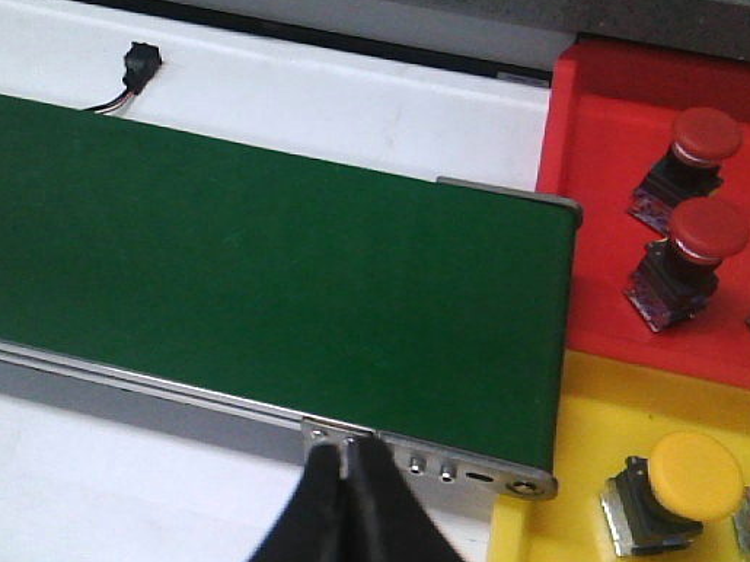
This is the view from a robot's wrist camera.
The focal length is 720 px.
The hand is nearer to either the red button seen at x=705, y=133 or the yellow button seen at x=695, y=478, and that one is the yellow button.
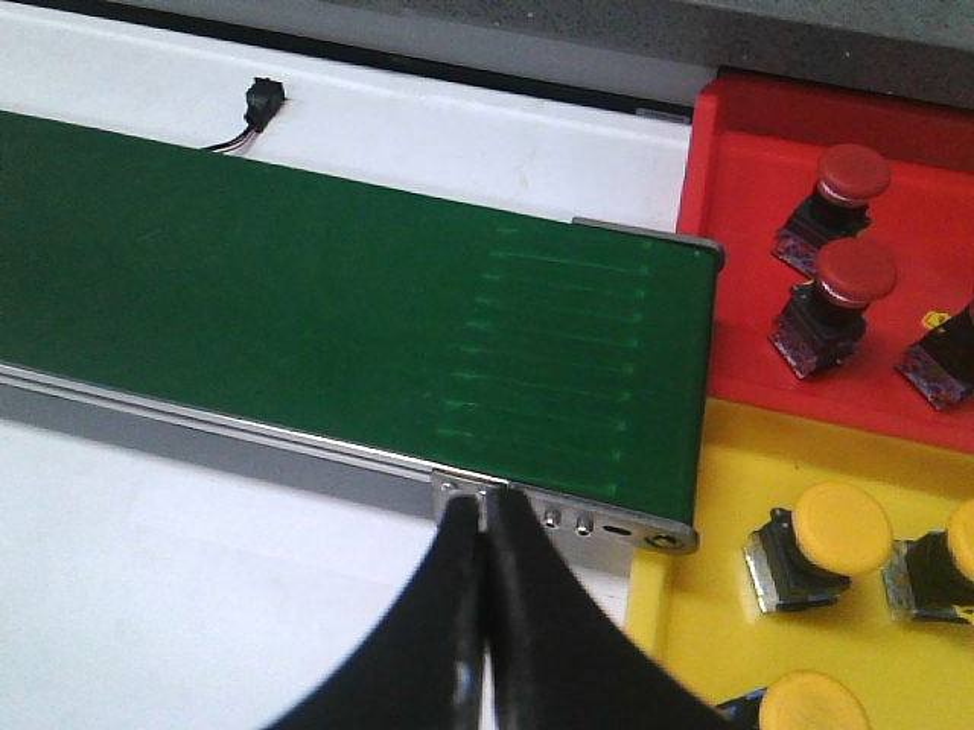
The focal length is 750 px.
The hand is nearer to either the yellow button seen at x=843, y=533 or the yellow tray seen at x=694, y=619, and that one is the yellow button.
